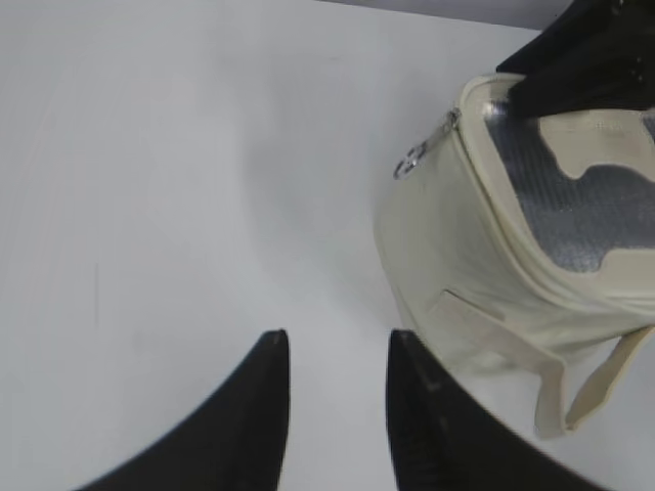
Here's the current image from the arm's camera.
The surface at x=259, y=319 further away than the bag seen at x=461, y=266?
Yes

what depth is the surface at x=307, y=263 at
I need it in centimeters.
Depth: 36.6 centimeters.

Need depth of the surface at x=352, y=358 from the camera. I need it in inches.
Approximately 13.3 inches.

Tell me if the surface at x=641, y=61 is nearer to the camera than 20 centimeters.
No

